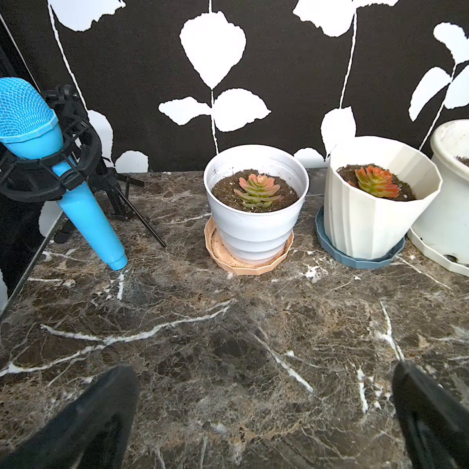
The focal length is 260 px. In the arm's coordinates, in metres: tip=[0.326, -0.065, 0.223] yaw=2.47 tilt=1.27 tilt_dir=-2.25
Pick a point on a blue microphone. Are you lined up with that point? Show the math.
Blue microphone: at (32, 133)
Spot straight below the gripper: (258, 461)
Offset right in the image ≈ -0.193 m
Offset up in the image ≈ 0.176 m
Image right, in the arm's axes = (cos(yaw), sin(yaw)) = (cos(2.47), sin(2.47)) = (-0.783, 0.622)
Image up, in the arm's axes = (-sin(yaw), cos(yaw)) = (-0.622, -0.783)
Move = offset right × image right + offset up × image up = -0.193 × (-0.783, 0.622) + 0.176 × (-0.622, -0.783) = (0.042, -0.258) m
Goal = tip + move = (0.326, -0.065) + (0.042, -0.258) = (0.368, -0.323) m
Length of the move = √(0.042² + (-0.258)²) = 0.261 m
Lined up (within 0.02 m)? 0.261 ≥ 0.02, so no
